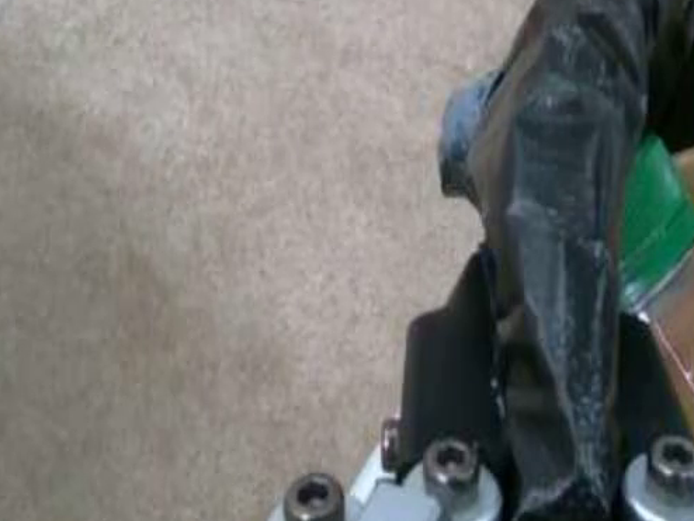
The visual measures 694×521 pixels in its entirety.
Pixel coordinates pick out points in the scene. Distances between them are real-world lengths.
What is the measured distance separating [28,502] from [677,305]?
18.41 inches

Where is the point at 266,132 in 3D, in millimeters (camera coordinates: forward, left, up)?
(720, 78, 96)

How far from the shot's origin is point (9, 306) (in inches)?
21.67

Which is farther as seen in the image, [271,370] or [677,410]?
[271,370]

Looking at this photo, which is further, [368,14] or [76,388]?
[368,14]

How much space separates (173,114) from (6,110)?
0.445 feet

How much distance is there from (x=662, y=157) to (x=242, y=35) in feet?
2.302

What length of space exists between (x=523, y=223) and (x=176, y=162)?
1.964 feet

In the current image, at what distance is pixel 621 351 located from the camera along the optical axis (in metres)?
0.108

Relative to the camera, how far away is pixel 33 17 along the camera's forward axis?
70.3 cm

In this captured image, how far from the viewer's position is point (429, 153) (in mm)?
768

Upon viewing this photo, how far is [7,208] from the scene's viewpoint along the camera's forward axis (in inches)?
23.27

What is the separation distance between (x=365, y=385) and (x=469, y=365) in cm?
50.0

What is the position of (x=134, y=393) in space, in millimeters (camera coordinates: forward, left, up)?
(543, 156, -75)

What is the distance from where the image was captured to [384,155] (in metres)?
0.758

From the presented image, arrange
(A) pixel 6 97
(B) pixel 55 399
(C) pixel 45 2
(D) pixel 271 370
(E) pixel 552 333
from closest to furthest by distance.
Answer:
(E) pixel 552 333, (B) pixel 55 399, (D) pixel 271 370, (A) pixel 6 97, (C) pixel 45 2

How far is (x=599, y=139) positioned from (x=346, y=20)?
78.7cm

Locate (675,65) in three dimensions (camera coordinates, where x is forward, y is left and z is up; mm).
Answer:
(128, -64, 29)

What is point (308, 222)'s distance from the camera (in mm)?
679

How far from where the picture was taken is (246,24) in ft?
2.611

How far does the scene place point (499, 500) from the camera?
90 millimetres

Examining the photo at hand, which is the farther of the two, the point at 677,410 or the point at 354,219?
the point at 354,219

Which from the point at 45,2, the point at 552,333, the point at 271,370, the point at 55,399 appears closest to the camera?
the point at 552,333
